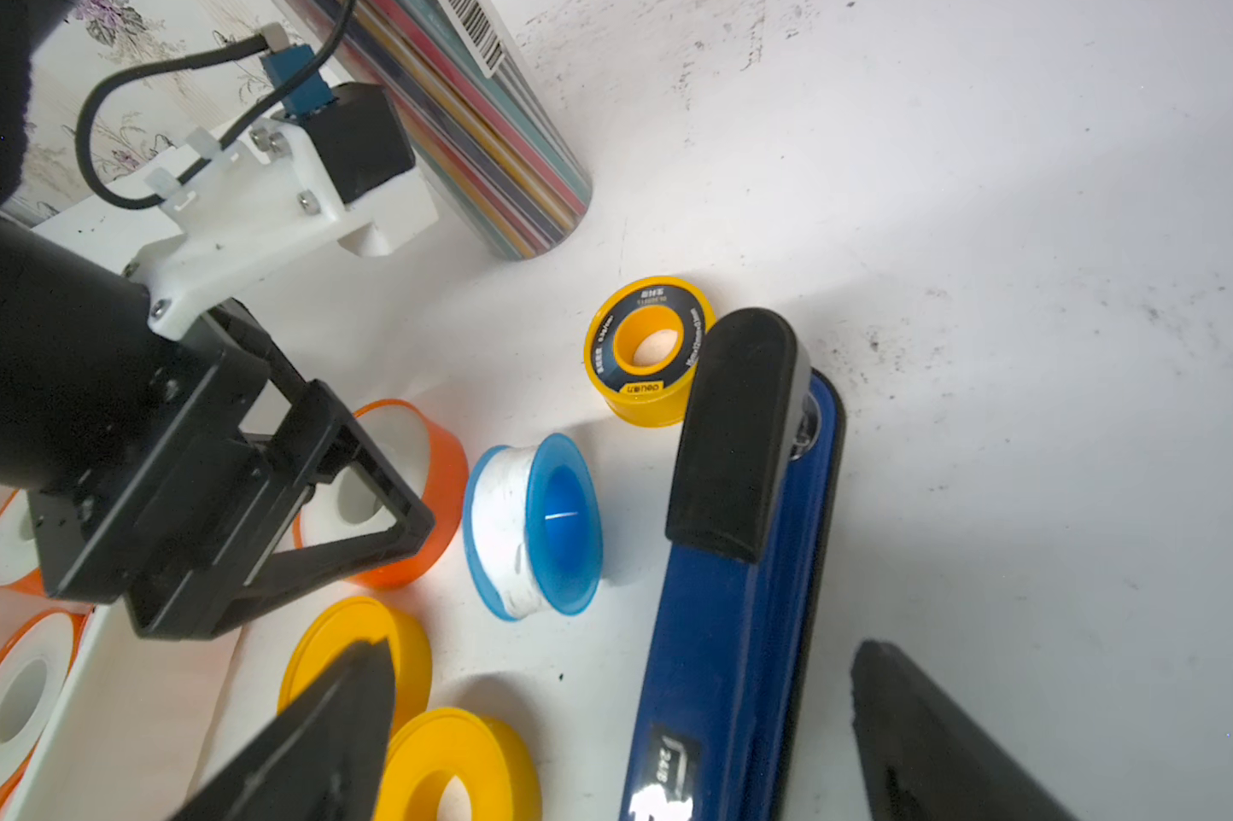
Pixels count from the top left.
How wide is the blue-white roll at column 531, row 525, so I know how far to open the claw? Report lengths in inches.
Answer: 1.8 in
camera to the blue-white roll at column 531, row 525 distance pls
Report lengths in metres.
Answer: 0.170 m
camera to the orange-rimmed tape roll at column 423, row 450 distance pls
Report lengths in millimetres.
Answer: 233 mm
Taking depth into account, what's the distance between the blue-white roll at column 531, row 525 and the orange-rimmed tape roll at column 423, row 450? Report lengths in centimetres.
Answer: 8.3 cm
